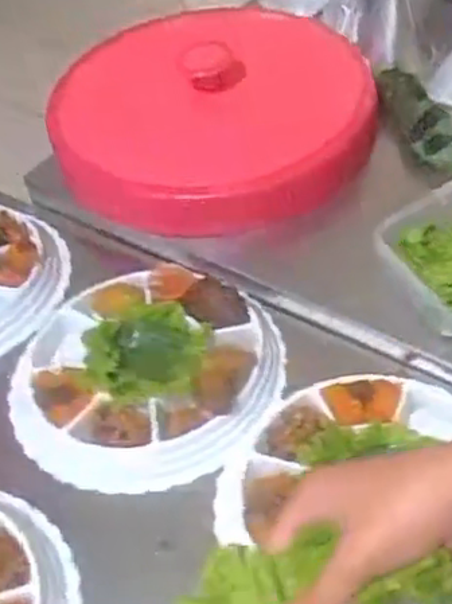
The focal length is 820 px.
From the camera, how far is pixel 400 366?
693 mm

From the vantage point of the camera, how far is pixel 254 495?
0.57 meters

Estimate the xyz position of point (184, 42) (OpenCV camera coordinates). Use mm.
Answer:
(-43, -282, 906)

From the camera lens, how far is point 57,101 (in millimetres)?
829

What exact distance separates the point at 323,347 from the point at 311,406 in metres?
0.09

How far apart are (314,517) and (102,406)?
30.8cm

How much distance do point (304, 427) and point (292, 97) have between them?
39.1cm

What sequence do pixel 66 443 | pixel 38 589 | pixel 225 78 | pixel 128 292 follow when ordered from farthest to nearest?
pixel 225 78 → pixel 128 292 → pixel 66 443 → pixel 38 589

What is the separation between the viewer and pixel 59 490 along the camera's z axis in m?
0.65

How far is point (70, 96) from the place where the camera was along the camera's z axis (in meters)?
0.82

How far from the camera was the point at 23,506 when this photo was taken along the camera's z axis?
0.64 m

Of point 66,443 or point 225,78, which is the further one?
point 225,78

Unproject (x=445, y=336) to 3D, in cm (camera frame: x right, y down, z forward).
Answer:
(18.5, 3.0, 67.1)

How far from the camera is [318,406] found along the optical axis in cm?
64.5

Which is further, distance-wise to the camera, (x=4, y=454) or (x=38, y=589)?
(x=4, y=454)

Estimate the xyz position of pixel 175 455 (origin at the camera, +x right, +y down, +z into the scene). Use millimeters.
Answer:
(-38, 119, 634)

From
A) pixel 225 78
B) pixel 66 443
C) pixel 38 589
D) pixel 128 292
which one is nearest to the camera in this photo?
pixel 38 589

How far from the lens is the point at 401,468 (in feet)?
1.23

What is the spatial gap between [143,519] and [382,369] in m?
0.24

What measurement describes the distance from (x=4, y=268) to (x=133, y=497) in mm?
282

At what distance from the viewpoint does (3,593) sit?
1.857ft

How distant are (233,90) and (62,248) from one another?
24.0cm

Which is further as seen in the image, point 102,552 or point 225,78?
point 225,78
